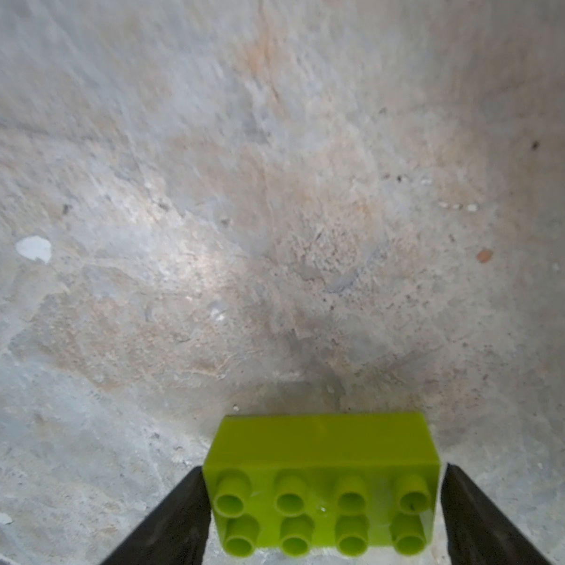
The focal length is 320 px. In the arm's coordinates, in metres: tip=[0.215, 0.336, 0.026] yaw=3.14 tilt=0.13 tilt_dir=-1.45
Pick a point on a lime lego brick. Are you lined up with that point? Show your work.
Lime lego brick: at (324, 469)
Where the gripper would land: (324, 478)
Error right in the picture ~ 0.000 m
Error up in the picture ~ 0.013 m
Picture right, in the arm's axes = (cos(yaw), sin(yaw)) = (cos(3.14), sin(3.14)) = (-1.000, 0.002)
Picture up, in the arm's axes = (-sin(yaw), cos(yaw)) = (-0.002, -1.000)
Move = error right * picture right + error up * picture up = 0.000 * (-1.000, 0.002) + 0.013 * (-0.002, -1.000) = (0.000, -0.013) m
New position = tip + move = (0.215, 0.336) + (0.000, -0.013) = (0.215, 0.323) m
Length of the move = sqrt(0.000**2 + (-0.013)**2) = 0.013 m
Lined up (within 0.02 m)? 0.013 < 0.02, so yes
